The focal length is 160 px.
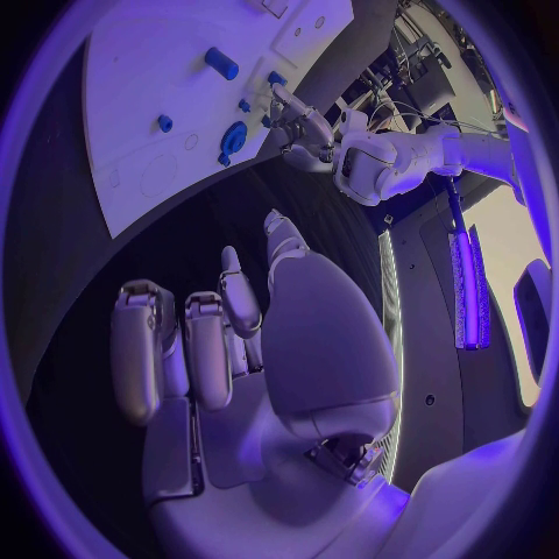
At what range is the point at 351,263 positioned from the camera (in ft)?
4.38

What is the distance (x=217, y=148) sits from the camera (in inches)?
9.57

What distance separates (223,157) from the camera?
0.27 meters

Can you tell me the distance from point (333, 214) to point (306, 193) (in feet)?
1.29

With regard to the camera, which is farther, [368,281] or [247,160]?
[368,281]

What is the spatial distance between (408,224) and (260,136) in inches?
115.68

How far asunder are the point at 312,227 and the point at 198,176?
928 mm

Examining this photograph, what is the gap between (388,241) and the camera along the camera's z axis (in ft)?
7.43

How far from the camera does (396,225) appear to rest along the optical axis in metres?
2.34

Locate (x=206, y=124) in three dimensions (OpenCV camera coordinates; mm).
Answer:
(-101, -184, 176)

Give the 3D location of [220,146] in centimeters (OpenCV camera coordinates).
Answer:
(-10.2, -20.0, 24.5)

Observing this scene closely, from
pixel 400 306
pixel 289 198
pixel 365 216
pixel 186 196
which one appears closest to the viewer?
pixel 186 196

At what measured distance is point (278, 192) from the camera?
0.94m

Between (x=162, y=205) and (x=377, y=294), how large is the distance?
1999mm

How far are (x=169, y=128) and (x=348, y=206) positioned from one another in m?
2.25

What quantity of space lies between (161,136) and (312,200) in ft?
4.13

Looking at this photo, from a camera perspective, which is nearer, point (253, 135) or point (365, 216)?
point (253, 135)

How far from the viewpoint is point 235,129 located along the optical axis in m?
0.23

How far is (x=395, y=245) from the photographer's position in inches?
81.38

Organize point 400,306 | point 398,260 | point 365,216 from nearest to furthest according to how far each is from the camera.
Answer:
point 400,306 < point 398,260 < point 365,216

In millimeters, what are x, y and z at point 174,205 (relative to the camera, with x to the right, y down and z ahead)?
(-214, -124, 279)

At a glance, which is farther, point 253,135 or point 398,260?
point 398,260

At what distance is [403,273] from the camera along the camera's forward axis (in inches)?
63.45
